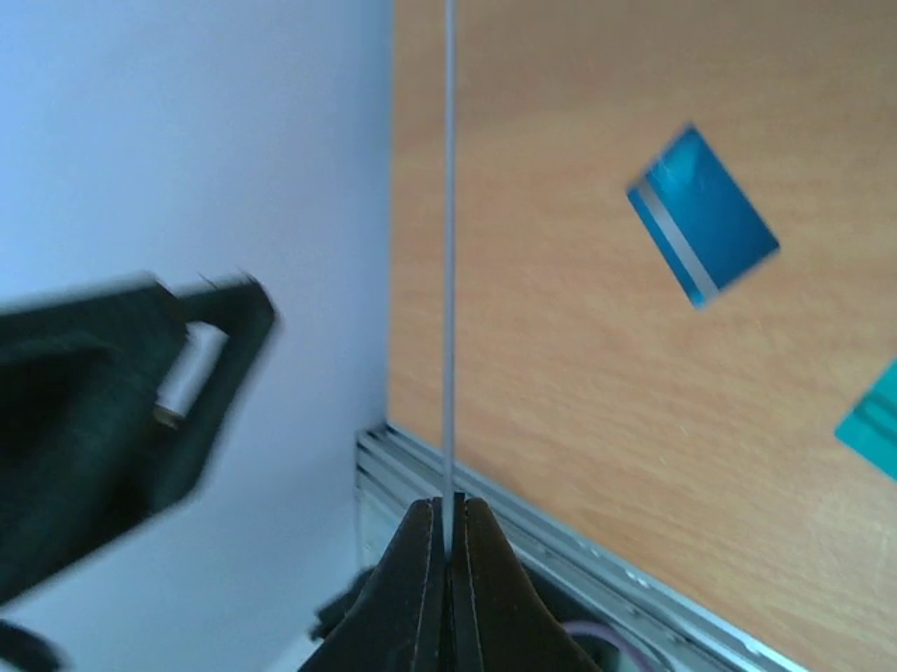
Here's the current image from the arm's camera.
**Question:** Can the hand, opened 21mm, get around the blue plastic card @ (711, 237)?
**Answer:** no

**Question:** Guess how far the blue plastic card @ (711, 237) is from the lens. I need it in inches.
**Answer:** 11.2in

